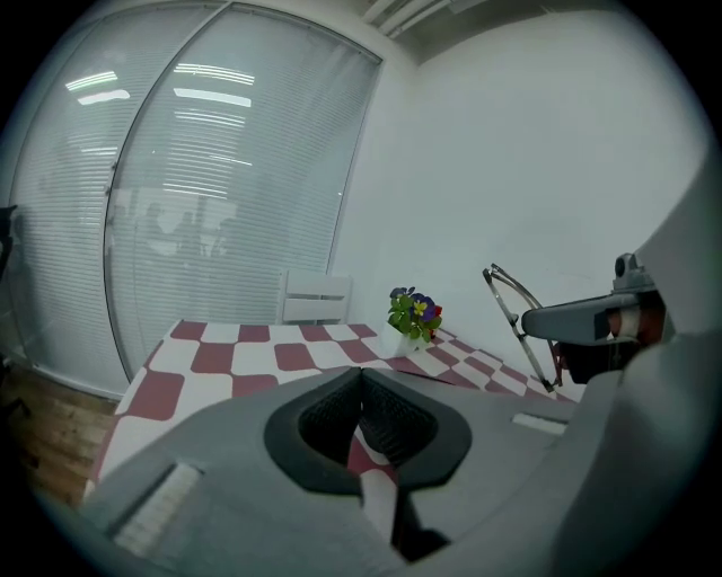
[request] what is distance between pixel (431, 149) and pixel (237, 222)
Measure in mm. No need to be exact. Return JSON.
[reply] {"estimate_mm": 969}
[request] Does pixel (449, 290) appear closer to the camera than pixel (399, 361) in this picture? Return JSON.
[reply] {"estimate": false}
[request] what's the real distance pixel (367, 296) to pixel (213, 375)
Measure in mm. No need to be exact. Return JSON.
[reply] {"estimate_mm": 866}
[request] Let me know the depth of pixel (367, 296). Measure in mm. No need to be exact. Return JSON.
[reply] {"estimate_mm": 1008}
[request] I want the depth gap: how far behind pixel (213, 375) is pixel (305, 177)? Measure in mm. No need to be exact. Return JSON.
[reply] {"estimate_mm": 497}
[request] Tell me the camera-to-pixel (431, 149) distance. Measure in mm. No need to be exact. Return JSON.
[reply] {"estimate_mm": 681}
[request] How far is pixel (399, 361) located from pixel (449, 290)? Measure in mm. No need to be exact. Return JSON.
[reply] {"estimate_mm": 387}
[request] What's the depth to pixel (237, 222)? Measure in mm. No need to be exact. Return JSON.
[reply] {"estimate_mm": 587}
